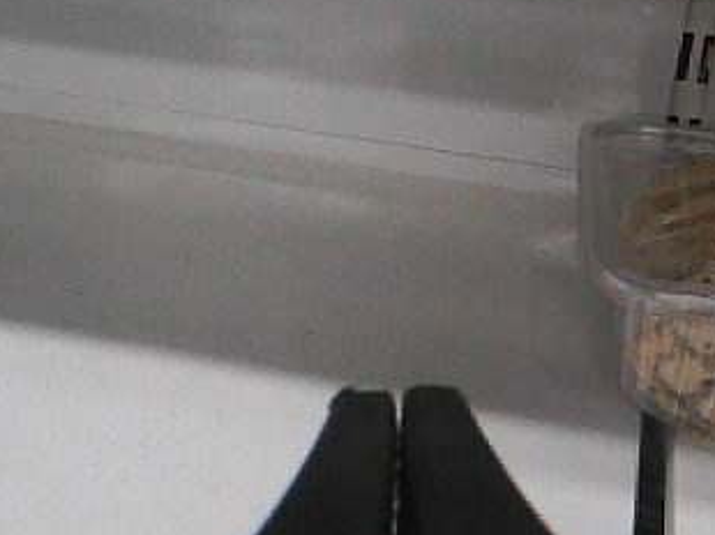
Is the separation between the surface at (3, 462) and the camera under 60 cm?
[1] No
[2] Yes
2
